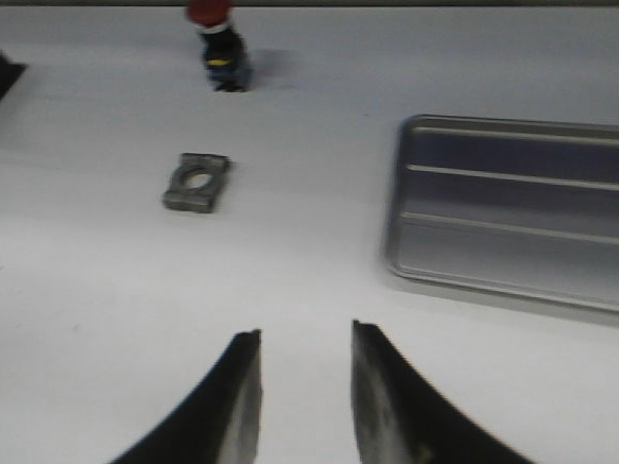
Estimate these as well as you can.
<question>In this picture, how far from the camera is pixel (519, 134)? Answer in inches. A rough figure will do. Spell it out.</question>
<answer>fifteen inches</answer>
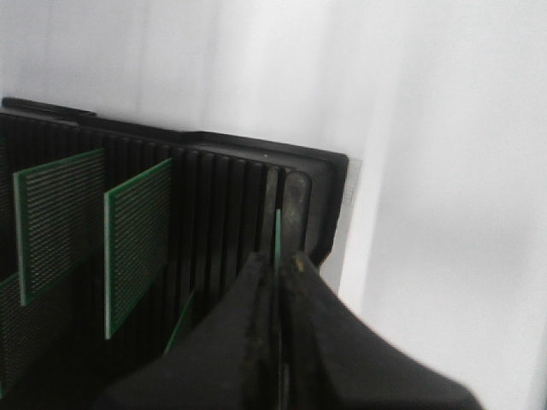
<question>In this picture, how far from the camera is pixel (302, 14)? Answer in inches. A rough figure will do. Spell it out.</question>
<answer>nine inches</answer>
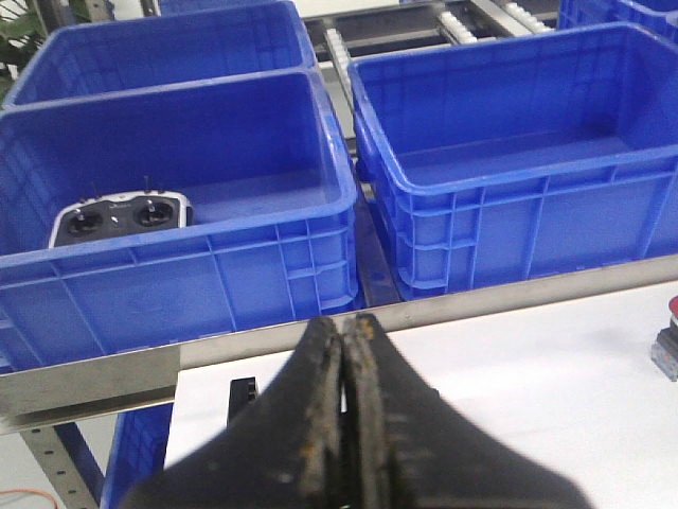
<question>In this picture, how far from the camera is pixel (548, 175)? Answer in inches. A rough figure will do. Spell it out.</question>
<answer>nineteen inches</answer>
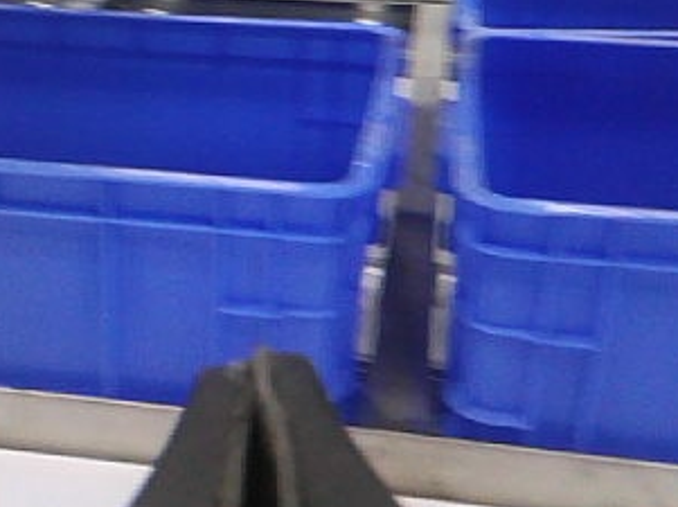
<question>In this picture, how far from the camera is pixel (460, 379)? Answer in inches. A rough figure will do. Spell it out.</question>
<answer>twenty-four inches</answer>
